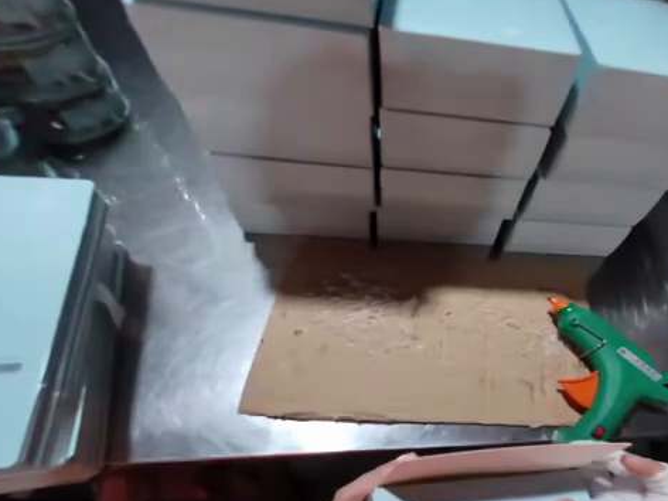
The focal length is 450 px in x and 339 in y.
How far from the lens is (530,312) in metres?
0.450

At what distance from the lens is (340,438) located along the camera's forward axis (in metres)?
0.364

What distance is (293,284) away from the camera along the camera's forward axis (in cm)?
50.5

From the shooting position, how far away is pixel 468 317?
0.454m

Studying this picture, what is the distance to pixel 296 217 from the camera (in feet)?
1.753

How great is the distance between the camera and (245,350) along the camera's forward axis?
444 millimetres

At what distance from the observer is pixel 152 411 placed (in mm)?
412

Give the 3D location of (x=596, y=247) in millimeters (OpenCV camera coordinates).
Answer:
(304, -16, 493)

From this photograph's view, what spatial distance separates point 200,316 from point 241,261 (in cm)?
9.5

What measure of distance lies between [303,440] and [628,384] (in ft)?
0.984

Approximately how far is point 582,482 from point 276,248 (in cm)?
44.3

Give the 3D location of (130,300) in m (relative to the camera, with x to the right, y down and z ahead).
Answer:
(-0.191, 0.071, 0.520)

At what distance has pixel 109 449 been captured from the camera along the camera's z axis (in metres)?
0.390

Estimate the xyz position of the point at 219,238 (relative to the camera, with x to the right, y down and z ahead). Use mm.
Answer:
(-119, -13, 586)

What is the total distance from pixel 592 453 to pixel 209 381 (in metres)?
0.335

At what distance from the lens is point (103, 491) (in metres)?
0.486
